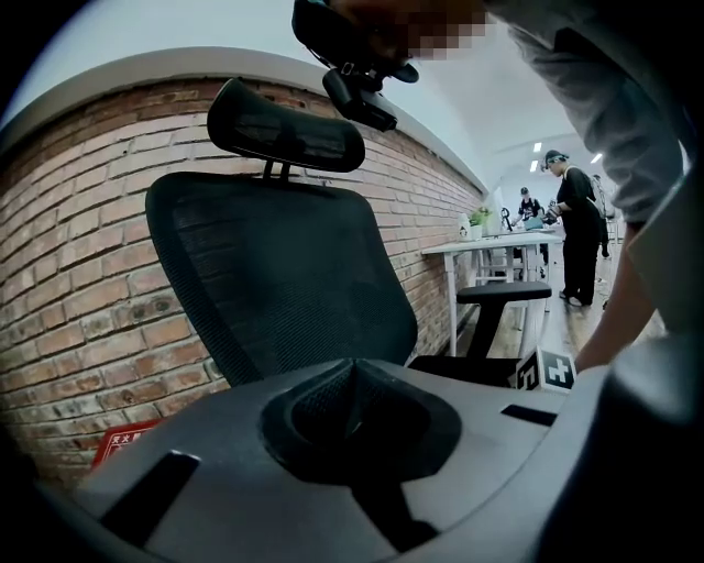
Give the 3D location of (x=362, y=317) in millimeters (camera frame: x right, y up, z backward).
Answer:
(22, -87, -374)

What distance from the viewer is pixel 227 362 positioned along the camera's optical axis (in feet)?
0.55

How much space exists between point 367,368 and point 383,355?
0.32 m

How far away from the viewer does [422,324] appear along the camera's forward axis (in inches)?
32.60

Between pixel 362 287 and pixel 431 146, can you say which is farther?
pixel 431 146

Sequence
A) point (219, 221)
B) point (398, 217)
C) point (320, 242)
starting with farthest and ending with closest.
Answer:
point (398, 217)
point (320, 242)
point (219, 221)

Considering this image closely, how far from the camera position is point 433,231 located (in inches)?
38.49

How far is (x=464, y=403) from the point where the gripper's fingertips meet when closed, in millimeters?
70

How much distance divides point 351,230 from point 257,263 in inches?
9.99

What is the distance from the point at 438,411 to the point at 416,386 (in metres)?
0.02

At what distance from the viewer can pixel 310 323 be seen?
30.2 centimetres

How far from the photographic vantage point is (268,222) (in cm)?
30.7

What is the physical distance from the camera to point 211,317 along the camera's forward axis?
0.600 ft

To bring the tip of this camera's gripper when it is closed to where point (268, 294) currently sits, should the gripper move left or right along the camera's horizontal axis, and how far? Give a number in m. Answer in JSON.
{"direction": "left", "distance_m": 0.156}

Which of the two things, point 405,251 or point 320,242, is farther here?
point 405,251

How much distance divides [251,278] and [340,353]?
8.71 inches

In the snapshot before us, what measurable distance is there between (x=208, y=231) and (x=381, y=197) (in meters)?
0.65

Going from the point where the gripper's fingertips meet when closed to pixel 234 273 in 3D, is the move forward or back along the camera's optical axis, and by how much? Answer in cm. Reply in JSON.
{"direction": "forward", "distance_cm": 13.9}

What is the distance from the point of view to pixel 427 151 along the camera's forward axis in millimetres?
1066

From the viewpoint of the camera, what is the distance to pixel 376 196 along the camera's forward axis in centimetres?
66.4

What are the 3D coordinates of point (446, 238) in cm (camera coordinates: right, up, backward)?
(68.0, 30.4, -110.0)

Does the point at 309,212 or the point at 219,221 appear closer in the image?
the point at 219,221

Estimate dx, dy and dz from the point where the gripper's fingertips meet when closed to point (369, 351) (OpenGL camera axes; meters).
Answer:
(0.028, -0.109, -0.246)

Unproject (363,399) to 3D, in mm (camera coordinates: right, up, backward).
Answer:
(7, -75, -90)

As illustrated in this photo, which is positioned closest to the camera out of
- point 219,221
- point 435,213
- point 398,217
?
point 219,221

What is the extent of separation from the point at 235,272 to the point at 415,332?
476mm

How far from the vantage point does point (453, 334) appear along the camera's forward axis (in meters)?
0.76
